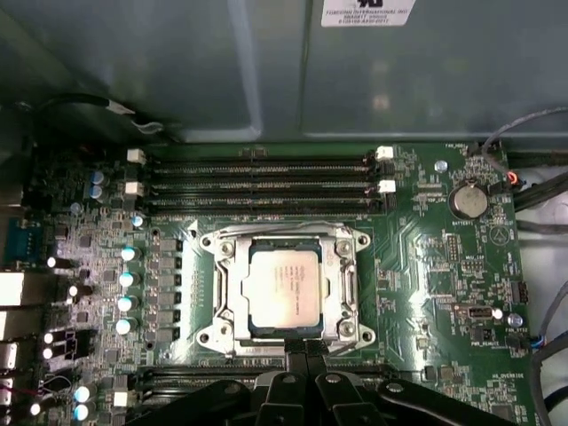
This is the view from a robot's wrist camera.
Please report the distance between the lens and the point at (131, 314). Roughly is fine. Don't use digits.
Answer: Two hundred five millimetres.
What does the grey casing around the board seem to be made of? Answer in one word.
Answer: metal
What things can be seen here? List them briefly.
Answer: circuit board, processor, memory slots, coin battery, cables, gripper
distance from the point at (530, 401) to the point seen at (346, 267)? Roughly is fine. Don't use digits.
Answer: One hundred twenty-eight millimetres.
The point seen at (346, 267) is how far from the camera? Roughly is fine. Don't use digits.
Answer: Two hundred five millimetres.
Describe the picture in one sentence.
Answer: A black gripper reaches over a green circuit board with a processor in its socket, inside a grey metal case.
